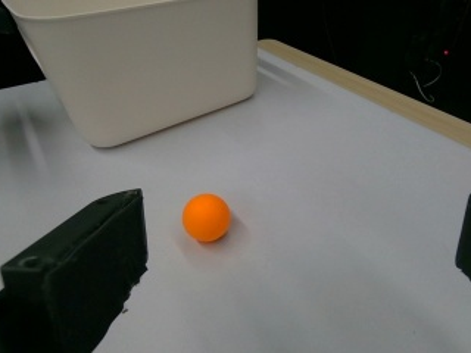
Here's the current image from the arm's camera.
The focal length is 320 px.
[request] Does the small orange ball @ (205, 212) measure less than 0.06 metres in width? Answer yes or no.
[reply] Yes.
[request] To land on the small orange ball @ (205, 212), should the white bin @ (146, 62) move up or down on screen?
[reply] Down.
